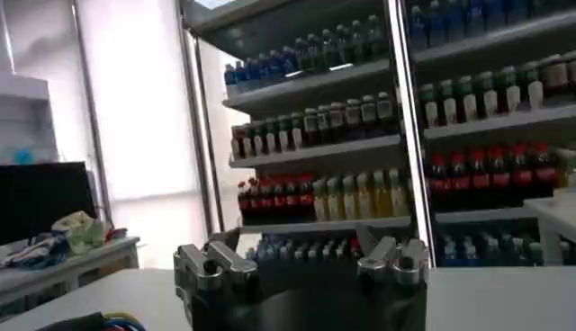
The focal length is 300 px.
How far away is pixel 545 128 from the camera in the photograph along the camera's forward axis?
1348mm

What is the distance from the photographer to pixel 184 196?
257.4cm

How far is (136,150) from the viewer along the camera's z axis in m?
2.772

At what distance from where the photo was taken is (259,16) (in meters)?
1.461

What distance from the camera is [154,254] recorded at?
2766mm

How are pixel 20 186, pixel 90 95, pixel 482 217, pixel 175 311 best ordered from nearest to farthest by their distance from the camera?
pixel 175 311
pixel 482 217
pixel 20 186
pixel 90 95

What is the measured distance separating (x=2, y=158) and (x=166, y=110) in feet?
5.476

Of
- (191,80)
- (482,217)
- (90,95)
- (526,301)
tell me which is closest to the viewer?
(526,301)

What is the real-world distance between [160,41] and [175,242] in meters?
1.760

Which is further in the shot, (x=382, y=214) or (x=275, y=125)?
(x=275, y=125)

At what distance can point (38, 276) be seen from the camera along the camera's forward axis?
1043mm

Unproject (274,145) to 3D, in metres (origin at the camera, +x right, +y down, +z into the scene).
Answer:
(-0.086, -0.137, 1.567)

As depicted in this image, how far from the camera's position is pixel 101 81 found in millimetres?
2906

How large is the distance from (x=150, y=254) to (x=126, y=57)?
1.857 meters

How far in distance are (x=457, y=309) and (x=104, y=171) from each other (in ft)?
10.871

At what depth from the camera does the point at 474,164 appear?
121.3cm

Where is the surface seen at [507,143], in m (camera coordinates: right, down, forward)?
(1.007, -0.130, 1.376)

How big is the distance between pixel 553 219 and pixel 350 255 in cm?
79.0

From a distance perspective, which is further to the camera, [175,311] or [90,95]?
[90,95]

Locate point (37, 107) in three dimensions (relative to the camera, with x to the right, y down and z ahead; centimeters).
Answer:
(-273.3, -68.8, 317.2)

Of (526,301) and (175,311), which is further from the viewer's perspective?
(175,311)

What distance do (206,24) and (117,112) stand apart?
6.082ft

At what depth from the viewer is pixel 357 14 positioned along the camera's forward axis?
1.518 m
